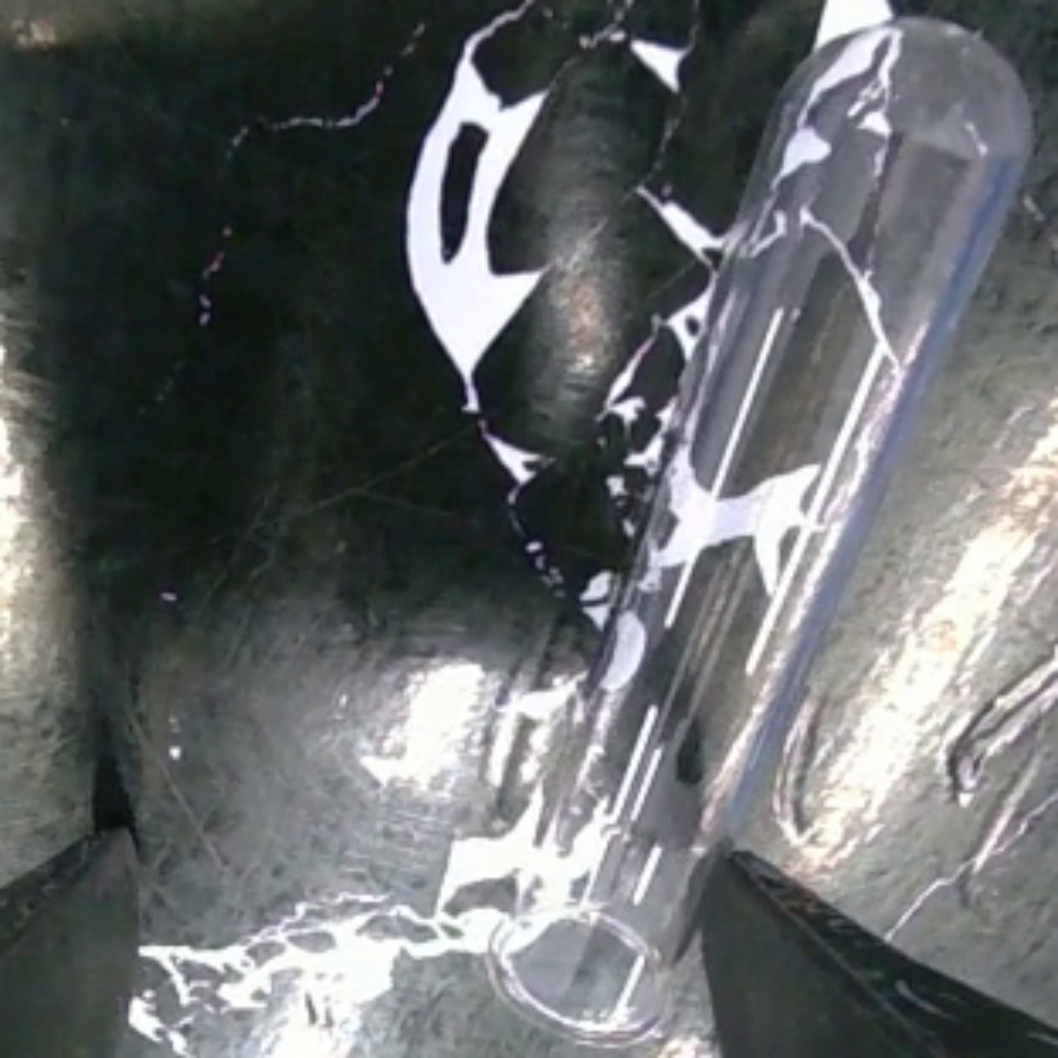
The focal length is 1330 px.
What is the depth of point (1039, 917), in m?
0.164
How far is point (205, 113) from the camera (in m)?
0.107
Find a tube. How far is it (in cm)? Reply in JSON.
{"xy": [896, 140], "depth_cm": 11.0}
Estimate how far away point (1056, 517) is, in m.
0.133
